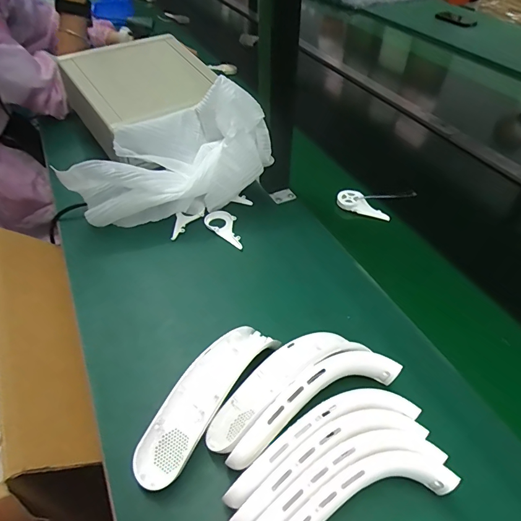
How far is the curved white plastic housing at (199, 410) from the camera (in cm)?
42.0
